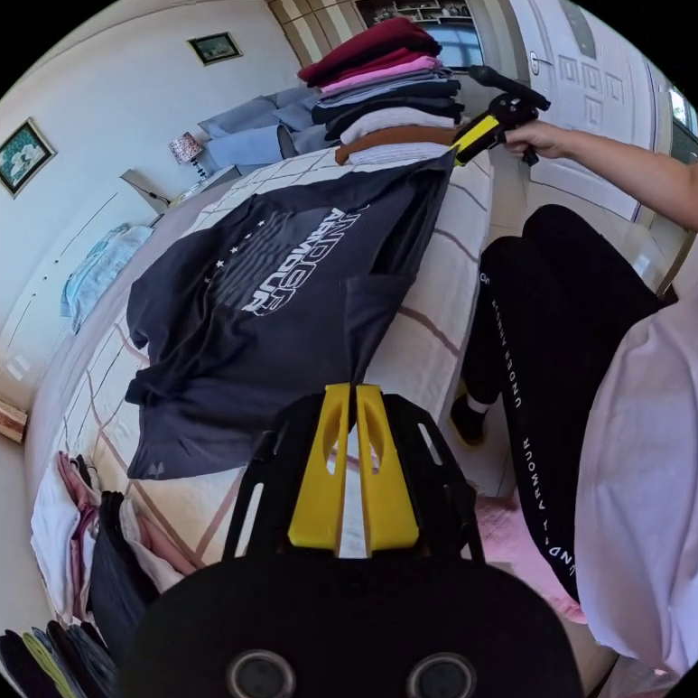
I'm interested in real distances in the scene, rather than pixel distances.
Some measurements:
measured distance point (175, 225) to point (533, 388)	1.494 m
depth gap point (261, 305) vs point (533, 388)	0.078 m
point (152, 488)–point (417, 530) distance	0.384 m
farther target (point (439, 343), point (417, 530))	point (439, 343)
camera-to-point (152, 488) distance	0.254 m
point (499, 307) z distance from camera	0.389 m
